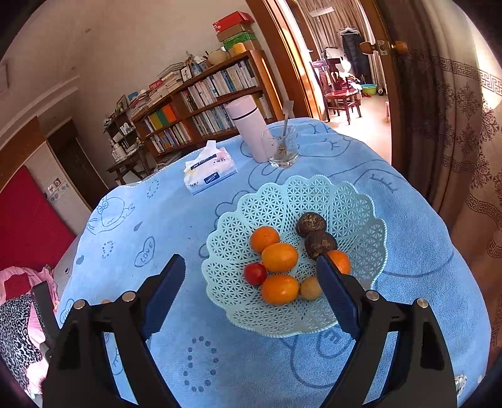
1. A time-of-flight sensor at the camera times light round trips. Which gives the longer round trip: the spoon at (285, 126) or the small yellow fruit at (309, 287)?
the spoon
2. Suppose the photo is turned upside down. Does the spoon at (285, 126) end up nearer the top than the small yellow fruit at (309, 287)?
no
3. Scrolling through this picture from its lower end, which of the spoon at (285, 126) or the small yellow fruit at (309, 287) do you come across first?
the small yellow fruit
